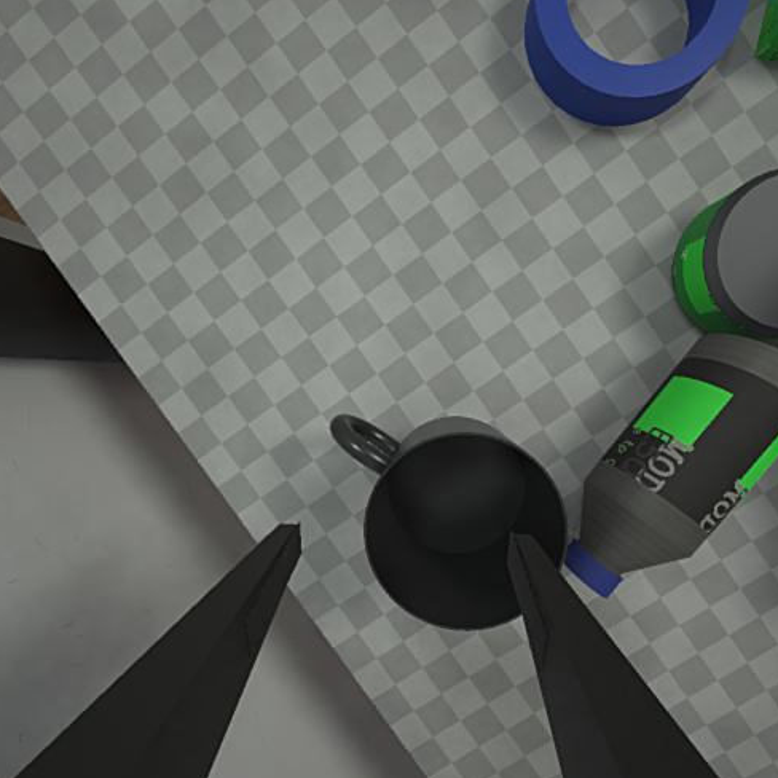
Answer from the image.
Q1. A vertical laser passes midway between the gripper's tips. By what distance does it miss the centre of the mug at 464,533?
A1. Around 1.0 inches.

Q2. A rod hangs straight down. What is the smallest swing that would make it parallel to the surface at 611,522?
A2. Around 37°.

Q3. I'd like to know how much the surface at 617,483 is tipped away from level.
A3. Around 60°.

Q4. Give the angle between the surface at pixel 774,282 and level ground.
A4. Around 0°.

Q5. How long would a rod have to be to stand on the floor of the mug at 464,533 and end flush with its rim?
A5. Around 2.9 inches.

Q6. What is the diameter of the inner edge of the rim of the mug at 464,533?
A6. Around 3.4 inches.

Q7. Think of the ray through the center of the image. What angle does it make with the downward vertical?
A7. Around 7°.

